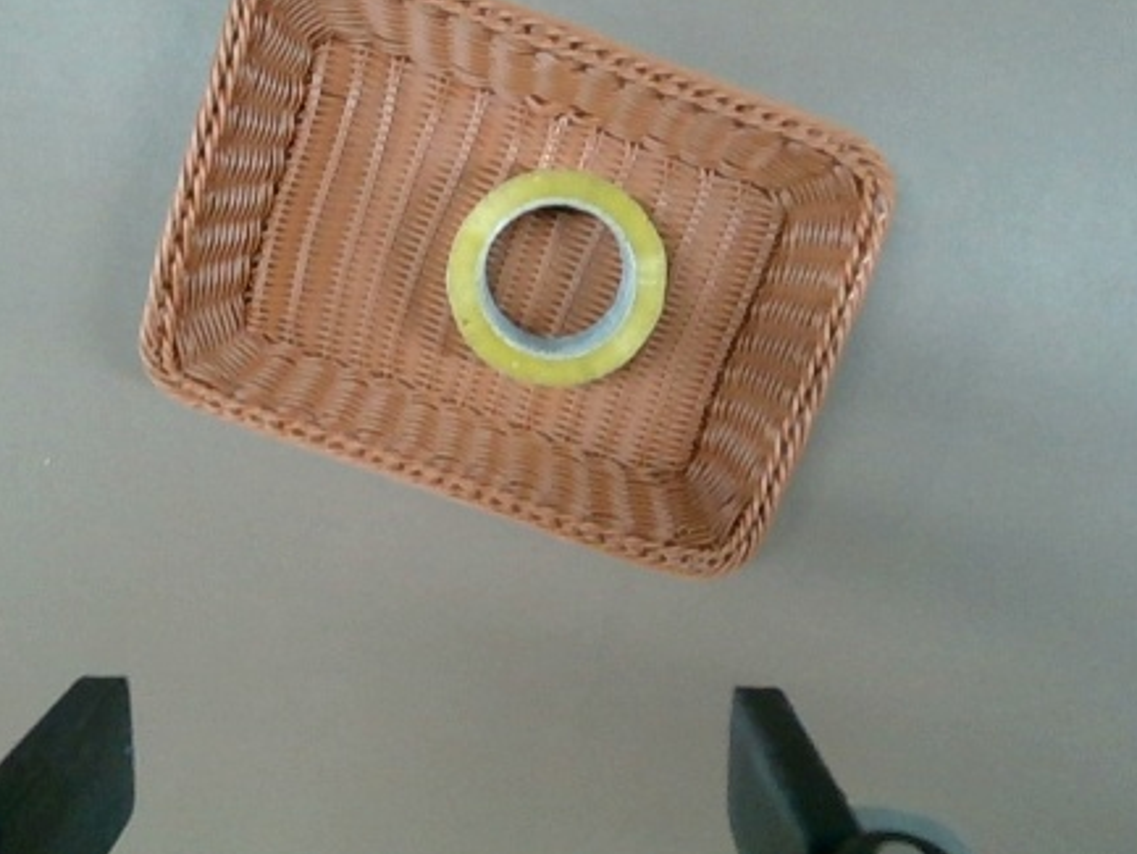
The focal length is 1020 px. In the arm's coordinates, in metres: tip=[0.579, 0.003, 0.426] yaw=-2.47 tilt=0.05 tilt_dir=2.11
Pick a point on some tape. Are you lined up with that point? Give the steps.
Tape: at (531, 358)
Where the gripper would land: (484, 364)
Error right in the picture ≈ 0.026 m
Error up in the picture ≈ 0.010 m
Picture right, in the arm's axes = (cos(yaw), sin(yaw)) = (cos(-2.47), sin(-2.47)) = (-0.783, -0.622)
Picture up, in the arm's axes = (-sin(yaw), cos(yaw)) = (0.622, -0.783)
Move = error right × picture right + error up × picture up = 0.026 × (-0.783, -0.622) + 0.010 × (0.622, -0.783) = (-0.014, -0.024) m
Target = tip + move = (0.579, 0.003) + (-0.014, -0.024) = (0.565, -0.021) m
Distance to move = √((-0.014)² + (-0.024)²) = 0.028 m
Lined up (within 0.02 m)? 0.028 ≥ 0.02, so no
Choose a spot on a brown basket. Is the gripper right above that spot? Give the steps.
Brown basket: at (379, 90)
Where the gripper would land: (484, 364)
Error right in the picture ≈ -0.054 m
Error up in the picture ≈ 0.153 m
Picture right, in the arm's axes = (cos(yaw), sin(yaw)) = (cos(-2.47), sin(-2.47)) = (-0.783, -0.622)
Picture up, in the arm's axes = (-sin(yaw), cos(yaw)) = (0.622, -0.783)
Move = error right × picture right + error up × picture up = -0.054 × (-0.783, -0.622) + 0.153 × (0.622, -0.783) = (0.137, -0.086) m
Target = tip + move = (0.579, 0.003) + (0.137, -0.086) = (0.716, -0.083) m
Distance to move = √(0.137² + (-0.086)²) = 0.162 m
Lined up (within 0.02 m)? 0.162 ≥ 0.02, so no
